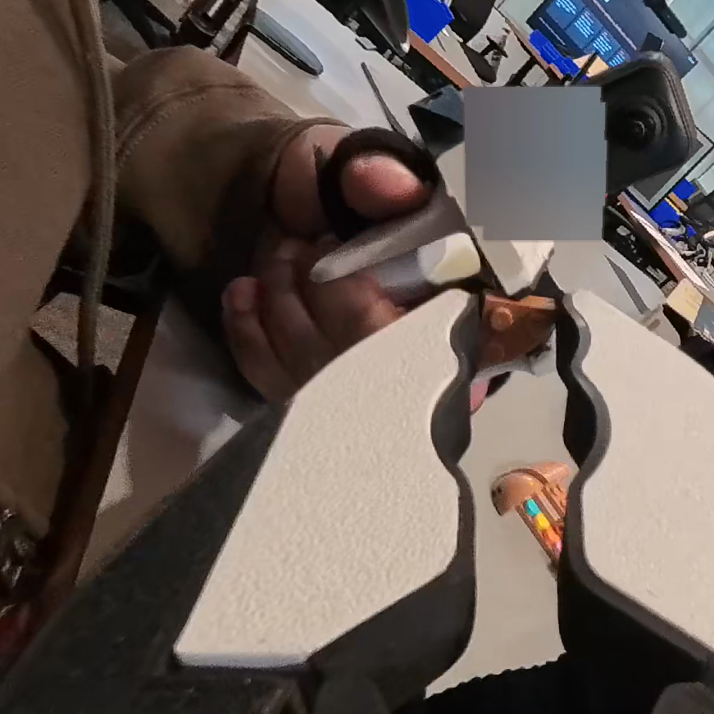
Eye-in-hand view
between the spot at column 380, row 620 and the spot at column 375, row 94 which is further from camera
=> spot at column 375, row 94
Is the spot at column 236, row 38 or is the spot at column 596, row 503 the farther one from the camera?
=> spot at column 236, row 38
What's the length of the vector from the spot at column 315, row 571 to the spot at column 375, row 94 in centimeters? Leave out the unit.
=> 68.0
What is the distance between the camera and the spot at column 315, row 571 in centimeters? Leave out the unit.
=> 7.5
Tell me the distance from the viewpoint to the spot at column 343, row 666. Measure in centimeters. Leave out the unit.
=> 6.7
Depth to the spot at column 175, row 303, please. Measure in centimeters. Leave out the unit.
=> 28.5
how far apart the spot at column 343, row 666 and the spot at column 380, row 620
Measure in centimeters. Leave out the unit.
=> 0.5
